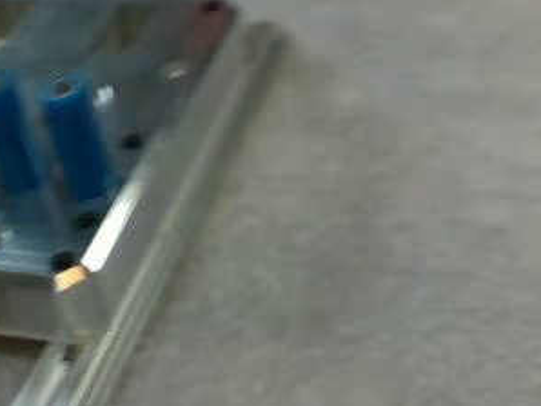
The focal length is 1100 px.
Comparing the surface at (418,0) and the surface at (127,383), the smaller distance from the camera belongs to the surface at (127,383).
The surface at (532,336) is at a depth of 419 millimetres.
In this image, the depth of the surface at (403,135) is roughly 517 millimetres.
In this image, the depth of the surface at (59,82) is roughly 407 millimetres.
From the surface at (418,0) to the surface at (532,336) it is 237 millimetres.
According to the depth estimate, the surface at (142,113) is 464 millimetres from the camera.
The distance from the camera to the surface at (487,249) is 456 millimetres.
